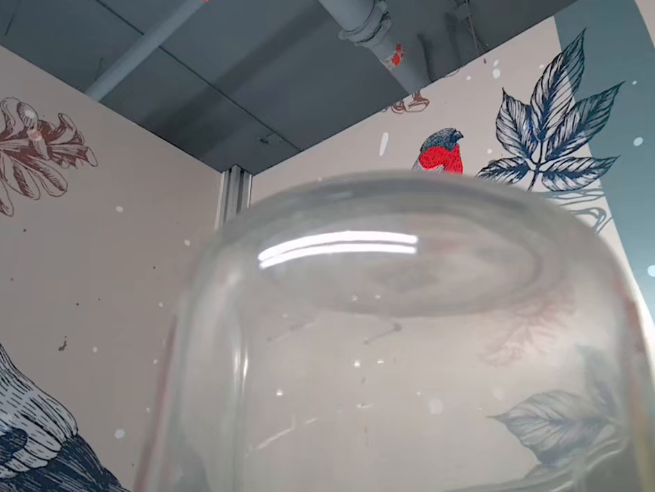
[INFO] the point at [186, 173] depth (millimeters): 787
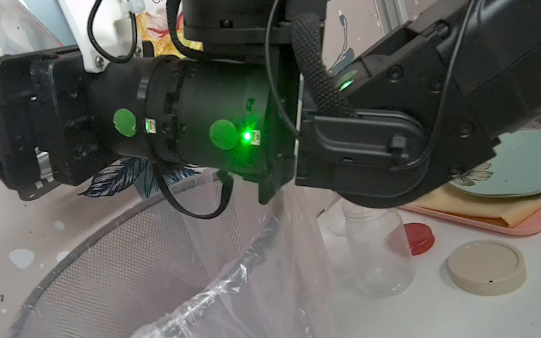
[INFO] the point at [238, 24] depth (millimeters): 172
